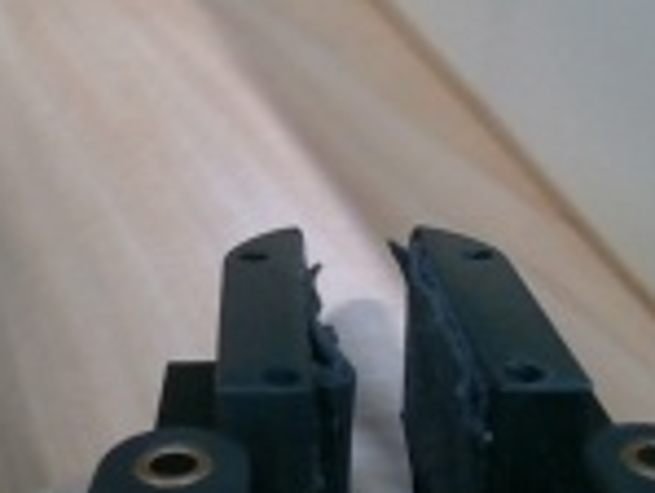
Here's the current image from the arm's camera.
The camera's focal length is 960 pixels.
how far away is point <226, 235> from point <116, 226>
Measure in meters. Taking depth into account, point <116, 226> and point <226, 235> are 0.02 meters apart.
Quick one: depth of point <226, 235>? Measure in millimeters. From the viewpoint of this photo, point <226, 235> is 193 millimeters away.
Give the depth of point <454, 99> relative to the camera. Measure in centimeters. The z-distance from the camera to point <454, 99> is 22 centimeters.
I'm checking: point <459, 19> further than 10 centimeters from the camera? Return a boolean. True
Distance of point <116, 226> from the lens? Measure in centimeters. From the lens, point <116, 226> is about 19 centimeters away.
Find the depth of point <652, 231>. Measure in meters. From the lens, point <652, 231> is about 0.18 meters away.
